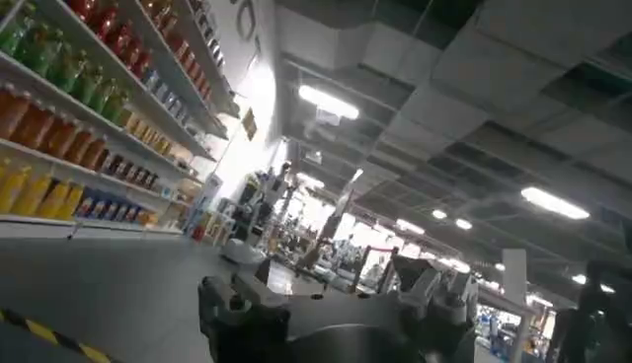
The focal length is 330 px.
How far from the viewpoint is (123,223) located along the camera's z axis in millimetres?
3039

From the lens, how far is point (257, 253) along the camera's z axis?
5.110 meters

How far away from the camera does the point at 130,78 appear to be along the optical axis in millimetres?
2076
